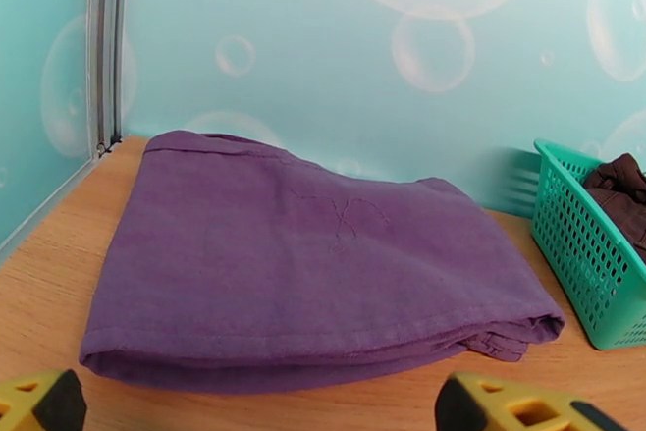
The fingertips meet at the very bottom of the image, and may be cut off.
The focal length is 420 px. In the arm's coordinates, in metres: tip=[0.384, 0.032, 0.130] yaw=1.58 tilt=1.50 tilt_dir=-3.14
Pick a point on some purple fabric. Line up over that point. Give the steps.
Purple fabric: pixel (261, 270)
Going straight down, the gripper lands: below the image
Error right in the image ≈ 0.002 m
Error up in the image ≈ 0.152 m
Image right, in the arm's axes = (cos(yaw), sin(yaw)) = (cos(1.58), sin(1.58)) = (-0.009, 1.000)
Image up, in the arm's axes = (-sin(yaw), cos(yaw)) = (-1.000, -0.009)
Move = error right * image right + error up * image up = 0.002 * (-0.009, 1.000) + 0.152 * (-1.000, -0.009) = (-0.152, 0.001) m
New position = tip + move = (0.384, 0.032) + (-0.152, 0.001) = (0.232, 0.033) m
Distance to move = sqrt((-0.152)^2 + 0.001^2) = 0.152 m
Lined up before moving (within 0.02 m)? 0.152 >= 0.02, so no
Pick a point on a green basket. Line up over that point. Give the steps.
Green basket: pixel (605, 260)
Going straight down, the gripper lands: below the image
Error right in the image ≈ 0.294 m
Error up in the image ≈ 0.136 m
Image right, in the arm's axes = (cos(yaw), sin(yaw)) = (cos(1.58), sin(1.58)) = (-0.009, 1.000)
Image up, in the arm's axes = (-sin(yaw), cos(yaw)) = (-1.000, -0.009)
Move = error right * image right + error up * image up = 0.294 * (-0.009, 1.000) + 0.136 * (-1.000, -0.009) = (-0.139, 0.293) m
New position = tip + move = (0.384, 0.032) + (-0.139, 0.293) = (0.245, 0.325) m
Distance to move = sqrt((-0.139)^2 + 0.293^2) = 0.324 m
Lined up before moving (within 0.02 m)? 0.324 >= 0.02, so no
